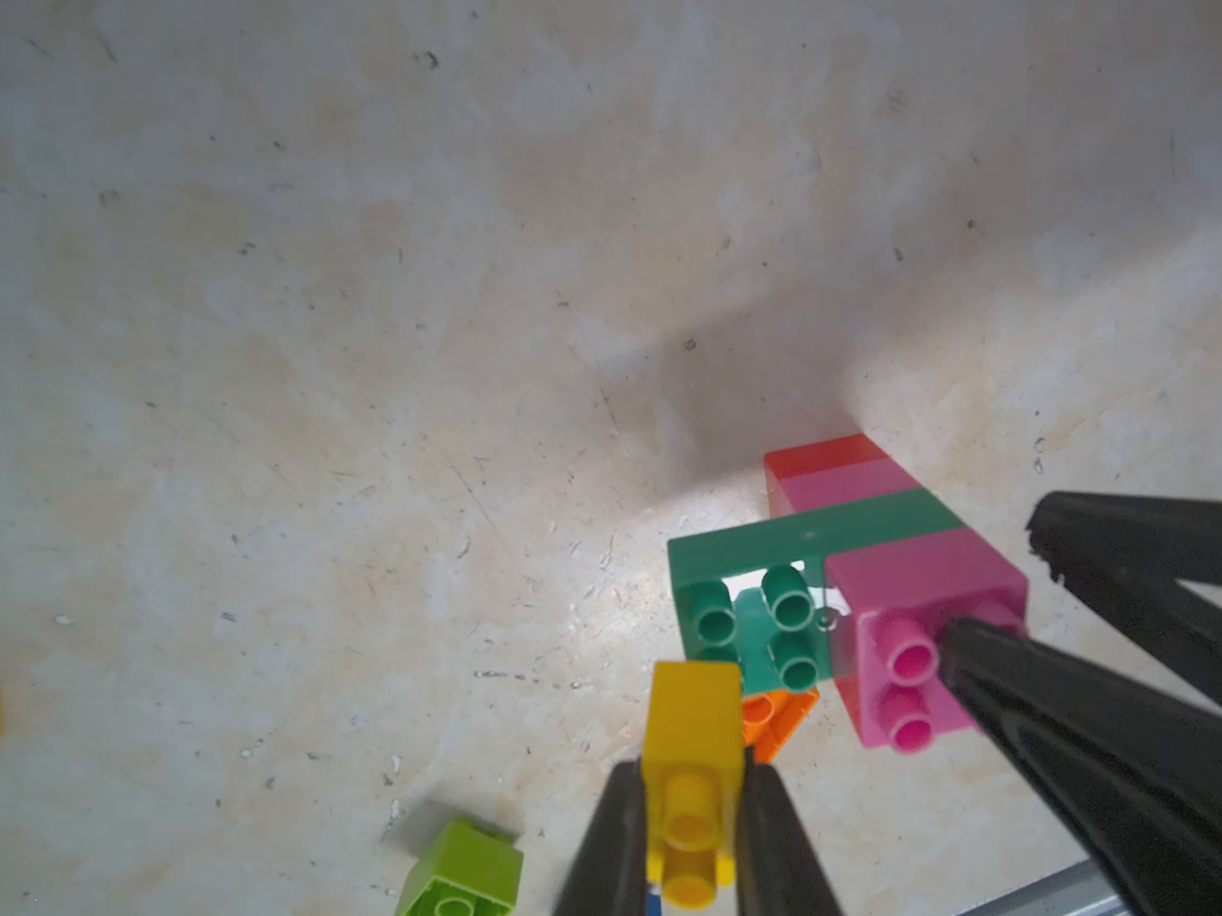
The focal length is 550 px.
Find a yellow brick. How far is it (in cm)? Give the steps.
Pixel: (694, 763)
Edge pixels: (645, 785), (741, 785)
Span in the image = 741 − 645 = 96 px
Physical span ≈ 1.3 cm
Depth = focal length × physical span / span in the image = 550 × 1.3 / 96 = 7.4 cm
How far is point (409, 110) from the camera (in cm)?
12.4
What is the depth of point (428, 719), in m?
0.184
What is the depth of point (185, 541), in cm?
15.4
